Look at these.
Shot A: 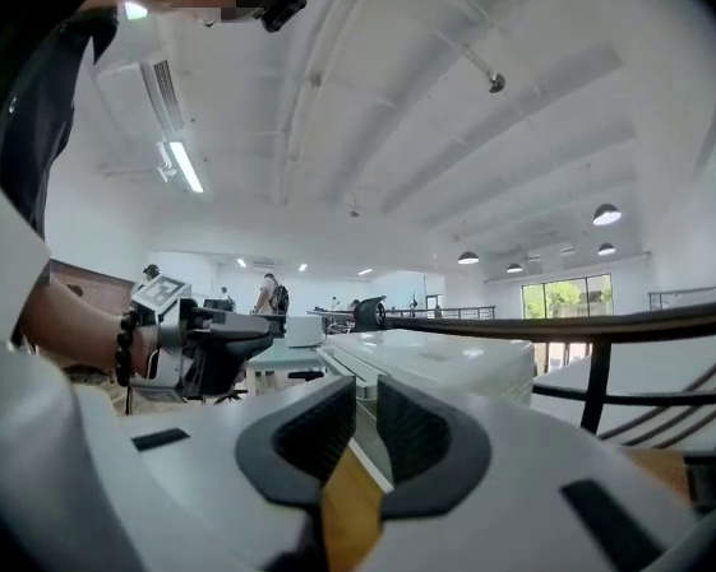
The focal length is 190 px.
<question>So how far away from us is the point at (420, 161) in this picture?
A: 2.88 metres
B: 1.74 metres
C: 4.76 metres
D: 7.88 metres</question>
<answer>A</answer>
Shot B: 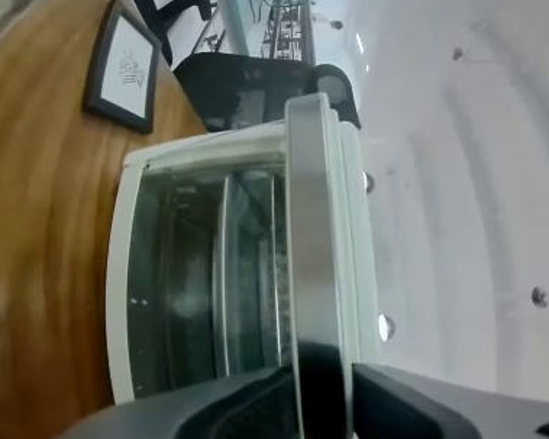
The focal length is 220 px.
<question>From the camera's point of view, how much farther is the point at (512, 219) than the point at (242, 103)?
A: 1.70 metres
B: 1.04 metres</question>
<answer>B</answer>
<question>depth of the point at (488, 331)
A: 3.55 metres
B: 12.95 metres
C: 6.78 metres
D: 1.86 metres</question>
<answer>D</answer>
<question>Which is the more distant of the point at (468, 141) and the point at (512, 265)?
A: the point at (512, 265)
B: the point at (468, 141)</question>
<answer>B</answer>
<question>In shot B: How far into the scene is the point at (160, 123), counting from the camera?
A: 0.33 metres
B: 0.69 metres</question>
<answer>A</answer>
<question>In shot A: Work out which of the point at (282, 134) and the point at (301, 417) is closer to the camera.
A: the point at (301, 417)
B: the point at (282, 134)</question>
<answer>A</answer>
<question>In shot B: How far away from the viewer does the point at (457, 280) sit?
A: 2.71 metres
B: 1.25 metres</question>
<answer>A</answer>
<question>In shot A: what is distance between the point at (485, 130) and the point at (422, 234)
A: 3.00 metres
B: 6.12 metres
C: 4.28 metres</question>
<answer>A</answer>
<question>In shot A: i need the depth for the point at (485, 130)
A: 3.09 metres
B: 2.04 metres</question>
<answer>B</answer>
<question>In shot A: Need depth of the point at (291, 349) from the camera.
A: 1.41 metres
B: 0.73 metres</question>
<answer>A</answer>
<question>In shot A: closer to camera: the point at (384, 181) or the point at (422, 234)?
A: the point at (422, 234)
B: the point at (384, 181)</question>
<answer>B</answer>
